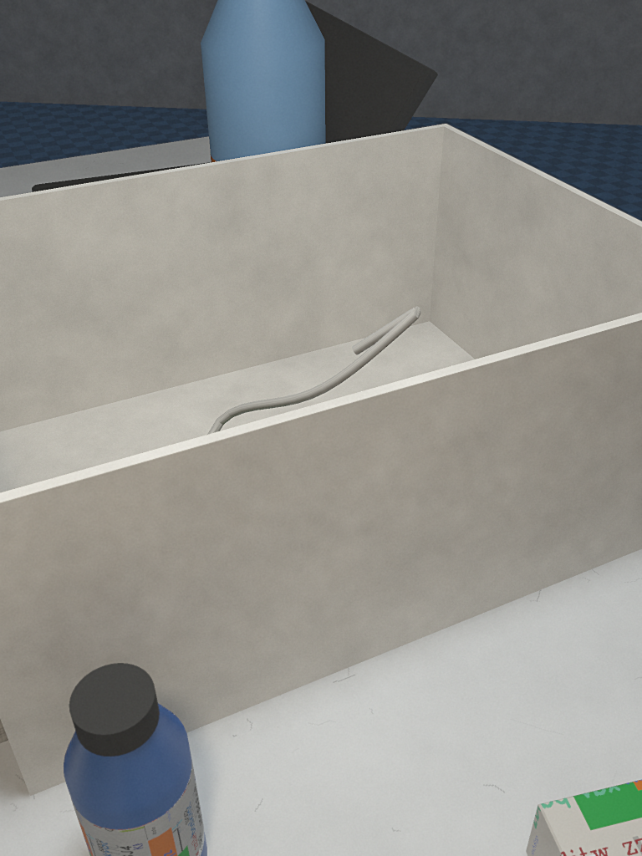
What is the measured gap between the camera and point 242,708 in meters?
0.427

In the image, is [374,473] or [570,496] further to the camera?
[570,496]

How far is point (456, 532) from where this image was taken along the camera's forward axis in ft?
1.396

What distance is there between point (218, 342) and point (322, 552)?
0.305 meters

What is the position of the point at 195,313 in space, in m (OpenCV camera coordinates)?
(-0.094, -0.086, 0.633)

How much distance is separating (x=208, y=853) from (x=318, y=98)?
0.485 meters

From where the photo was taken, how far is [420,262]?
70.0cm

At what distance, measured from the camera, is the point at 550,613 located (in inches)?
18.79

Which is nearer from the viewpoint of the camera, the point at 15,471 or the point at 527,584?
the point at 527,584

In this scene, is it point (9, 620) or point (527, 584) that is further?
point (527, 584)

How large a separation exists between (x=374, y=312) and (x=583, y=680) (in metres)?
0.362

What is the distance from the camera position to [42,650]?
346mm

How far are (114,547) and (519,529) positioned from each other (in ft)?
0.718

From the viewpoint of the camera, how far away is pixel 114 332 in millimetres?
613

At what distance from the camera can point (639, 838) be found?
0.334m

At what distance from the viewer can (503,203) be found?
59.9 centimetres

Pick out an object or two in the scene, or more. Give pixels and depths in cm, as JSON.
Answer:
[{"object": "bottle", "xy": [131, 769], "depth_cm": 30.1}]

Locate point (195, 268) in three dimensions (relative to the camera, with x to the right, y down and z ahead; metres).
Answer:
(-0.091, -0.115, 0.614)
